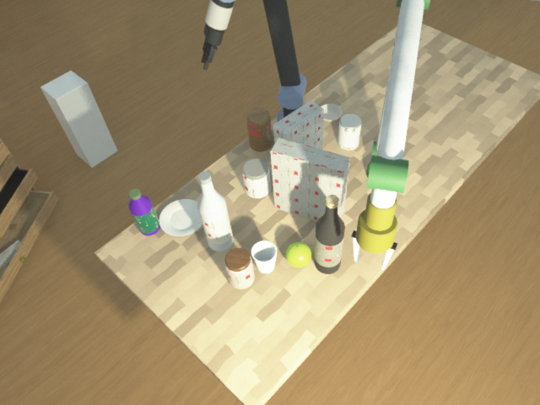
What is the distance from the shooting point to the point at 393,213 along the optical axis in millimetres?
952

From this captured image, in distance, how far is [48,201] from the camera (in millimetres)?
2608

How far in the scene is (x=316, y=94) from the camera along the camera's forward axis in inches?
72.38

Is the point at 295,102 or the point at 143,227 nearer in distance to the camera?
the point at 143,227

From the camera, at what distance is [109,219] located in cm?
261.1

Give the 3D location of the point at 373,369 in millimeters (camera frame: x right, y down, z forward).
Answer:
(444, 715, 2045)

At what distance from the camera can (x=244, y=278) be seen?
51.26 inches

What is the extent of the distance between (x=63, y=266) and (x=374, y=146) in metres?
1.740

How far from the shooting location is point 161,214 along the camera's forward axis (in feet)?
4.958

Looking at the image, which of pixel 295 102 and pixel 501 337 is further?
pixel 501 337

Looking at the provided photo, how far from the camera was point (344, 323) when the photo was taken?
85.69 inches

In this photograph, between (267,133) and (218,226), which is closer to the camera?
(218,226)

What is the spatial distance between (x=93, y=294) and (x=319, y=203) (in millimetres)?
1434

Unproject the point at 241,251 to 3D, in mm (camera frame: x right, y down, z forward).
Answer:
(-75, 132, 1296)

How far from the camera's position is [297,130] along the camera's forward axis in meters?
1.445

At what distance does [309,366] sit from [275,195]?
962mm

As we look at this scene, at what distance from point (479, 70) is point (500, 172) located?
3.214 ft

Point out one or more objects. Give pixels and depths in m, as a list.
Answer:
- jar [256,178]: 1.467 m
- bottle [329,238]: 1.218 m
- box [307,179]: 1.338 m
